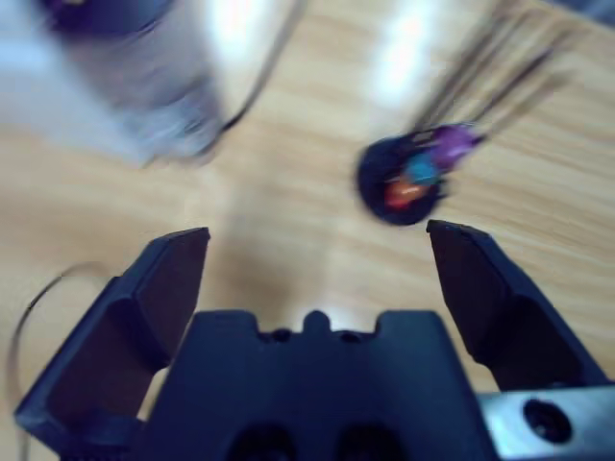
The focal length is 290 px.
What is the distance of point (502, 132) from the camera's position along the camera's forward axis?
0.36m

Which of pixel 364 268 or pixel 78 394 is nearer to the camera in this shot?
pixel 78 394

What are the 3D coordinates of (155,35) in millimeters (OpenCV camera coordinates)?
(-97, -127, 170)

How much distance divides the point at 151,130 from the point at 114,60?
9.3 cm

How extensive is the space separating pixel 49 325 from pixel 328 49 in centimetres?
44.7

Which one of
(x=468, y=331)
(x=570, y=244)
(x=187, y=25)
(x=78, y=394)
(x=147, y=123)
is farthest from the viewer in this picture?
(x=570, y=244)

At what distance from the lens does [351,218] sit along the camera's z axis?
330mm

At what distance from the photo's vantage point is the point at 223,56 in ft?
1.17

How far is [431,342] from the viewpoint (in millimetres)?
55

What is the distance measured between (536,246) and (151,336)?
1.334 ft

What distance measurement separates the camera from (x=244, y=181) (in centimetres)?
32.8

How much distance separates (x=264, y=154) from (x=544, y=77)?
0.40 meters

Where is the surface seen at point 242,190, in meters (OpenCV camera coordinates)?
(-0.083, -0.061, 0.326)

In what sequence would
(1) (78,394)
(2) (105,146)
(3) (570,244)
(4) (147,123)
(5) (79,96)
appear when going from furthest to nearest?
(3) (570,244)
(2) (105,146)
(4) (147,123)
(5) (79,96)
(1) (78,394)

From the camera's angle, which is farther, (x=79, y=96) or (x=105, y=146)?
(x=105, y=146)

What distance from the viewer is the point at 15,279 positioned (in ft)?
0.94

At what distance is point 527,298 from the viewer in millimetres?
72

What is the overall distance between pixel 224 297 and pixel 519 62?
19.47 inches

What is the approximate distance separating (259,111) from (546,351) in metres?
0.36

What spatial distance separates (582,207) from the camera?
354 mm

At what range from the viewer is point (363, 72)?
366 mm

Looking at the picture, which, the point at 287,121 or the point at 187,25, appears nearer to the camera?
the point at 187,25

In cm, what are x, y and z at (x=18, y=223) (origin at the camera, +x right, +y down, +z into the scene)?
(-32.0, -2.2, 29.9)
